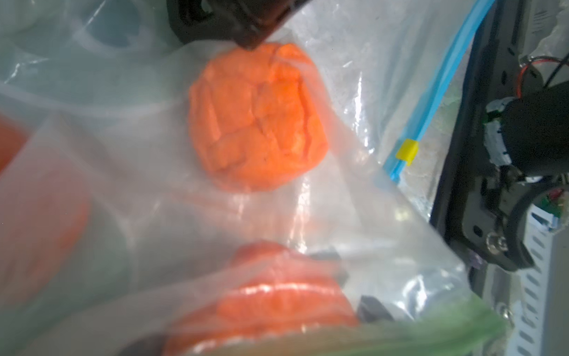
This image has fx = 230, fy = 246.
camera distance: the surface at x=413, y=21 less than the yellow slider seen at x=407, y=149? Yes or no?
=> no
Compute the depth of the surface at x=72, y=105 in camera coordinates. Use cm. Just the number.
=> 10.9
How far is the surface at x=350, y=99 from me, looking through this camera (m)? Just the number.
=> 0.169
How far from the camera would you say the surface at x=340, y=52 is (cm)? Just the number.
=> 17.0
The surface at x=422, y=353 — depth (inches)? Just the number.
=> 5.6
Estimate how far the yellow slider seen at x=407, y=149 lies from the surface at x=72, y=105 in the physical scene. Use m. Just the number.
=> 0.190
